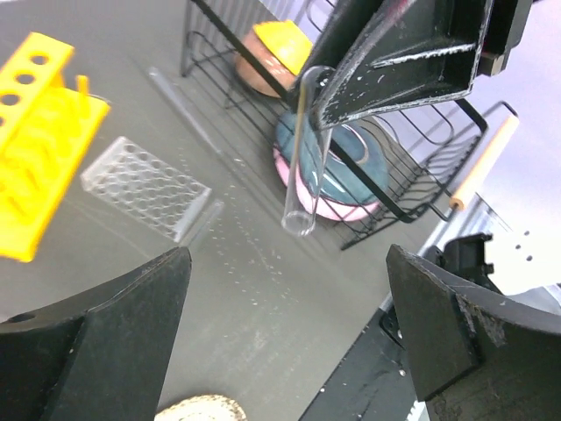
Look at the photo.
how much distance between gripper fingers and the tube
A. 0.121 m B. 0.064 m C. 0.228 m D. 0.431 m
B
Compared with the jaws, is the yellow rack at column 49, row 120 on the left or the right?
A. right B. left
B
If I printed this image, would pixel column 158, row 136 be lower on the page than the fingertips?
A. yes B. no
B
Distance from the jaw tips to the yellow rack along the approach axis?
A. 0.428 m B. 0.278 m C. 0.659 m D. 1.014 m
B
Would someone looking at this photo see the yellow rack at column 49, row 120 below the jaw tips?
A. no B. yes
A
